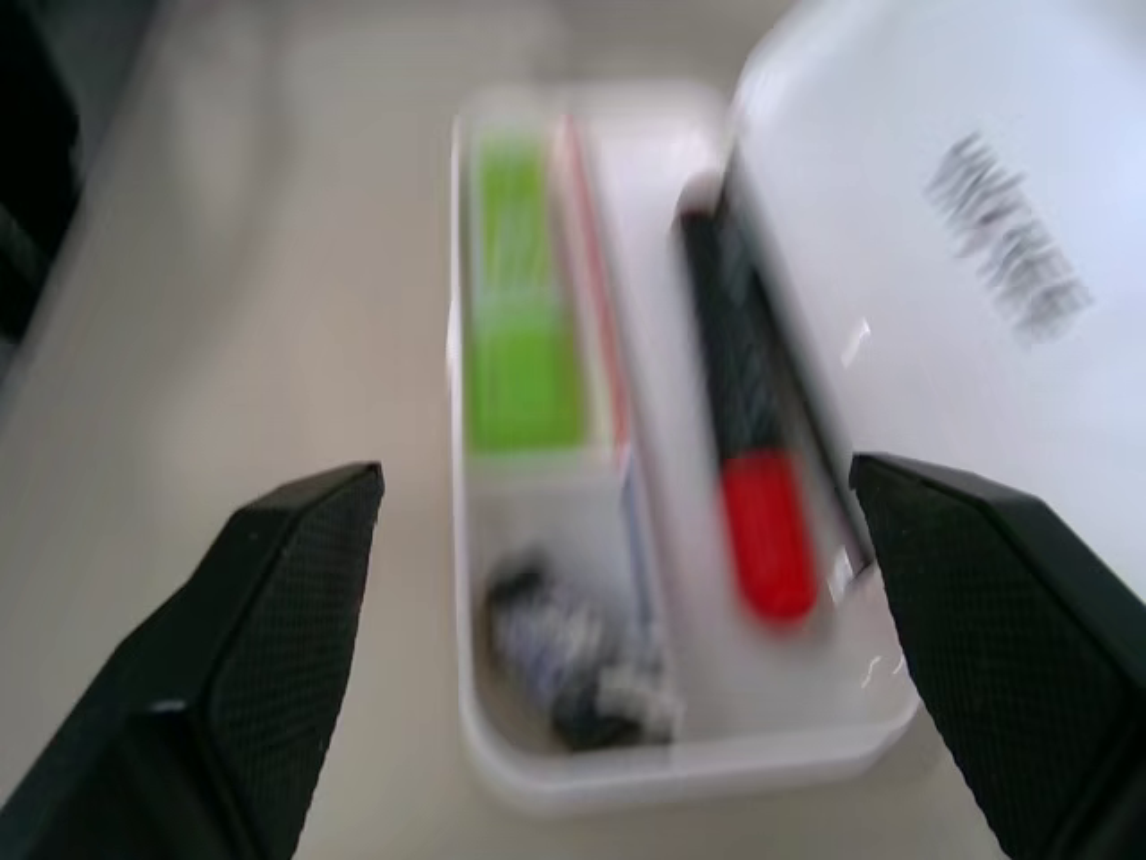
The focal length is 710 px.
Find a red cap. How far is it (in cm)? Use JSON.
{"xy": [758, 482], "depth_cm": 16.6}
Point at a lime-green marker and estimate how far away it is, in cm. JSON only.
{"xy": [523, 380], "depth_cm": 19.2}
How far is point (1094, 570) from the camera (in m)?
0.07
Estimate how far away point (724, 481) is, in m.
0.17
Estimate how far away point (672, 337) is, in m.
0.21
